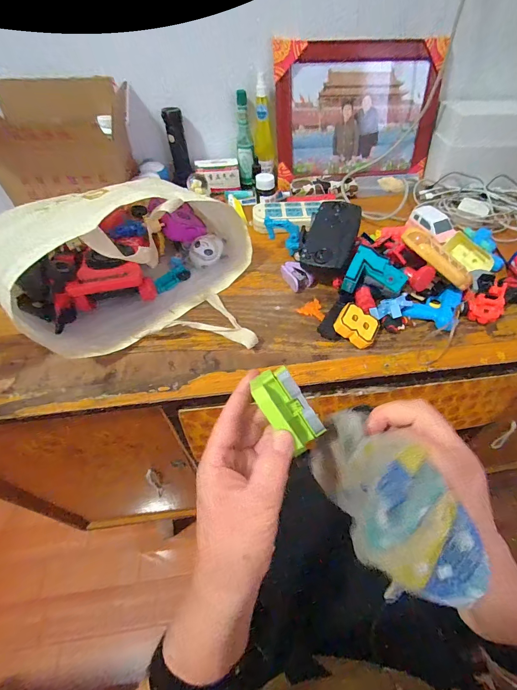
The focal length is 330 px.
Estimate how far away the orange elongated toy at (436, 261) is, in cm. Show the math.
Opposite edges: (405, 228), (471, 285)
Real size ~ 13.4 cm
Size in pixels = sqrt((471 - 405)**2 + (285 - 228)**2) = 87 px
Depth = focal length * real size / size in pixels = 330 * 13.4 / 87 = 50.8 cm
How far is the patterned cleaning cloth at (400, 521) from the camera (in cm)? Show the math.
Opposite edges: (333, 415), (464, 608)
Real size ~ 14.9 cm
Size in pixels = sqrt((464 - 333)**2 + (608 - 415)**2) = 233 px
Depth = focal length * real size / size in pixels = 330 * 14.9 / 233 = 21.1 cm
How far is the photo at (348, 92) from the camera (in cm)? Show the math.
Opposite edges: (275, 112), (438, 112)
Real size ~ 36.7 cm
Size in pixels = 438 - 275 = 163 px
Depth = focal length * real size / size in pixels = 330 * 36.7 / 163 = 74.3 cm
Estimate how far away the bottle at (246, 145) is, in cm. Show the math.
Opposite edges: (241, 89), (247, 189)
Real size ~ 23.0 cm
Size in pixels = sqrt((247 - 241)**2 + (189 - 89)**2) = 100 px
Depth = focal length * real size / size in pixels = 330 * 23.0 / 100 = 75.9 cm
